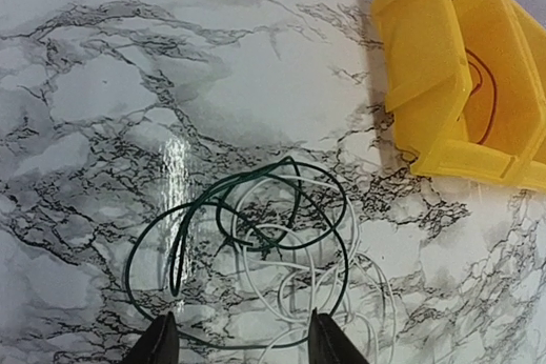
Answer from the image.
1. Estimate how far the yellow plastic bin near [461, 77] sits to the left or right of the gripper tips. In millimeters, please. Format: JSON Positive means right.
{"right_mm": 128}
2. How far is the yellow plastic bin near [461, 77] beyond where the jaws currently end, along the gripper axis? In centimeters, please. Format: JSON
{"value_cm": 11.7}
